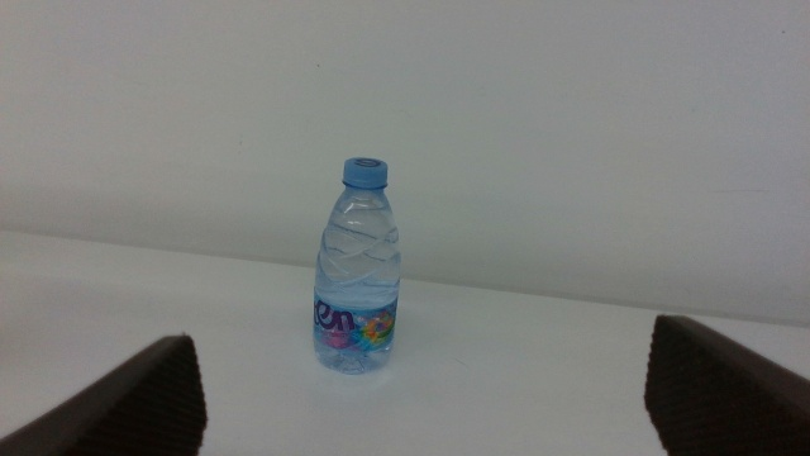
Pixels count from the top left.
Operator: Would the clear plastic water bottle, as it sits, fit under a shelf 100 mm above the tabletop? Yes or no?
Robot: no
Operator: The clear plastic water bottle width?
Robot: approximately 61 mm
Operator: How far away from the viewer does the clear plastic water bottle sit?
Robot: approximately 406 mm
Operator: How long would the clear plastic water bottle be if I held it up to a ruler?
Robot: approximately 163 mm
